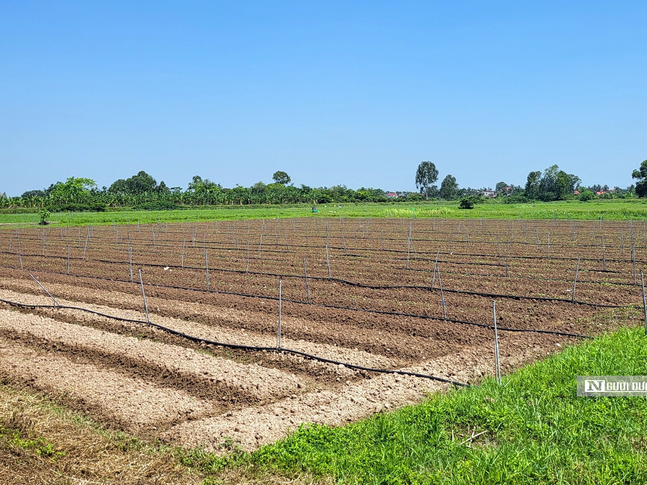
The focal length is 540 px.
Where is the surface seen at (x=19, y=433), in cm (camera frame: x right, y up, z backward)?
(-289, -182, -520)

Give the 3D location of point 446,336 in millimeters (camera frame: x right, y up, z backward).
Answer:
(1932, -1470, -8464)

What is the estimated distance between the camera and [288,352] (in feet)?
25.0

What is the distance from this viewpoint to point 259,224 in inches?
1530

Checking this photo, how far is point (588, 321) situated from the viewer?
366 inches

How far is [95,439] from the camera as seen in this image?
520 centimetres

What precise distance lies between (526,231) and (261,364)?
23.9m

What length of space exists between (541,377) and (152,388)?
4512 mm

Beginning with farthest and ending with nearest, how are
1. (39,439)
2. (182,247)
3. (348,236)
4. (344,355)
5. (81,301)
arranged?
(348,236) > (182,247) > (81,301) > (344,355) > (39,439)

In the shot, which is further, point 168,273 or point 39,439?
point 168,273

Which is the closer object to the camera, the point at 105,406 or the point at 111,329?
the point at 105,406

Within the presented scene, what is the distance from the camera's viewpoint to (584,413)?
4913 mm

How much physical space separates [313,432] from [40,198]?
231ft

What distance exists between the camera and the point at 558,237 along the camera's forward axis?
80.8 feet

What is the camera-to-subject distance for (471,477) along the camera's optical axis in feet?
13.3

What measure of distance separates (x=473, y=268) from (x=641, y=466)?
11.6 m

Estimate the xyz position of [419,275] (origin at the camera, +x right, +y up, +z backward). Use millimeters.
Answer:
(2512, -863, -14159)

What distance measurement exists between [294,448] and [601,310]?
24.8ft

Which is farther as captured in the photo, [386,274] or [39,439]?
[386,274]

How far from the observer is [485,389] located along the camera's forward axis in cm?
578

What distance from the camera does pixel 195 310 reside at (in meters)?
10.4

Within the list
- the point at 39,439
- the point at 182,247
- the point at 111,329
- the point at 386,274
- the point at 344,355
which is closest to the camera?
the point at 39,439

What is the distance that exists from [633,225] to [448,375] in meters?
30.1
